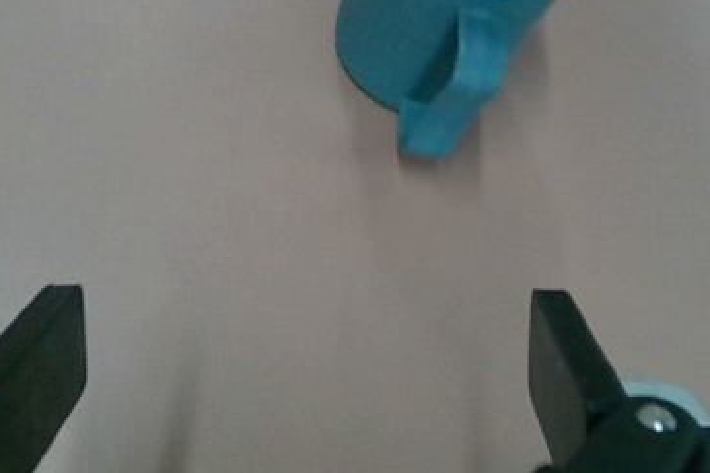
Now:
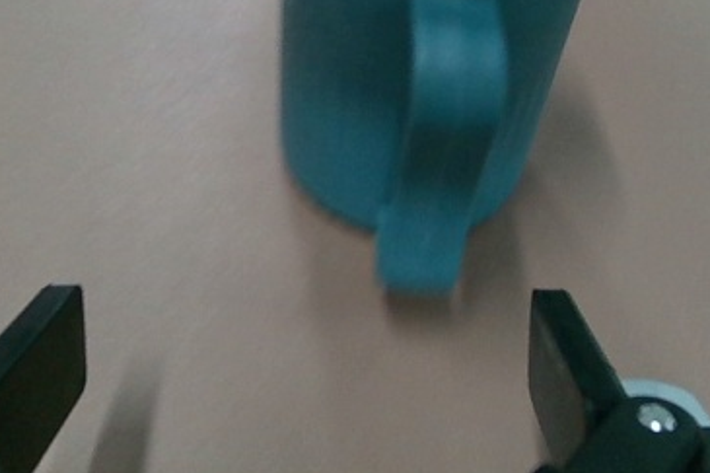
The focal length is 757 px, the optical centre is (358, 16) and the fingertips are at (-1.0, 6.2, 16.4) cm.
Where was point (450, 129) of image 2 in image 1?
[469, 93]
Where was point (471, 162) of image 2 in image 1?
[474, 105]
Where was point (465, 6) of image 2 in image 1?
[490, 21]
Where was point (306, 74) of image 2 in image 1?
[372, 20]
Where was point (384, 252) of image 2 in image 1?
[406, 130]
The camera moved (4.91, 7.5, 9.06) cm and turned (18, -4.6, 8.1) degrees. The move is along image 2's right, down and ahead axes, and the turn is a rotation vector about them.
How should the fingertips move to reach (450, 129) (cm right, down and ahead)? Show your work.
Same point in image 1: (469, 93)
Lens distortion: small
With the camera's turn undone = (469, 93) rotated by (-18, 4.6, -8.1) degrees = (573, 329)
Parallax in y = 329 - 129 = 200 px
Pixels from centre = 329 - 16 = 313 px
Depth = (focal length · move down - pixels from centre · move ahead) / parallax = (757 · 7.5 - 313 · 9.06) / 200 = (5677.5 - 2835.78) / 200 = 2841.72 / 200 = 14.2 cm
Right of the camera = (x - centre x) · depth / focal length = (450 - 358) · 14.2 / 757 = 1.7 cm
Down from the camera = (y - centre y) · depth / focal length = (129 - 16) · 14.2 / 757 = 2.1 cm
Offset = (right, down, depth) - fingertips = (1.7, 2.1, 14.2) - (-1.0, 6.2, 16.4) = (2.7, -4.1, -2.2) cm
If I closed now, would that point be between the fingertips? no
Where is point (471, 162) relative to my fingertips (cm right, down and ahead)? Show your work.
Same point in image 1: (474, 105)
Lens distortion: small
With the camera's turn undone = (474, 105) rotated by (-18, 4.6, -8.1) degrees = (582, 343)
Parallax in y = 343 - 162 = 181 px
Pixels from centre = 343 - 16 = 327 px
Depth = (focal length · move down - pixels from centre · move ahead) / parallax = (757 · 7.5 - 327 · 9.06) / 181 = (5677.5 - 2962.62) / 181 = 2714.88 / 181 = 15.0 cm
Right of the camera = (x - centre x) · depth / focal length = (471 - 358) · 15.0 / 757 = 2.2 cm
Down from the camera = (y - centre y) · depth / focal length = (162 - 16) · 15.0 / 757 = 2.9 cm
Offset = (right, down, depth) - fingertips = (2.2, 2.9, 15.0) - (-1.0, 6.2, 16.4) = (3.2, -3.3, -1.4) cm
If I closed now, would that point be between the fingertips? no
